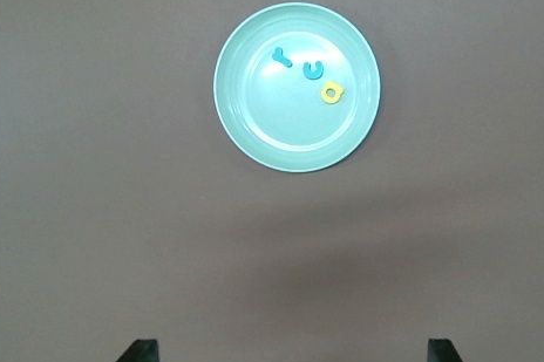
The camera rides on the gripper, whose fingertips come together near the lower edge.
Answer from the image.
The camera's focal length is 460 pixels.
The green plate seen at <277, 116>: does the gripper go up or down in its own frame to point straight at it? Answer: up
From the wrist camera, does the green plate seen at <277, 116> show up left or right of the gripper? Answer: left
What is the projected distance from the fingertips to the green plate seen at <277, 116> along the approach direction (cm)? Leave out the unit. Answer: 40.6
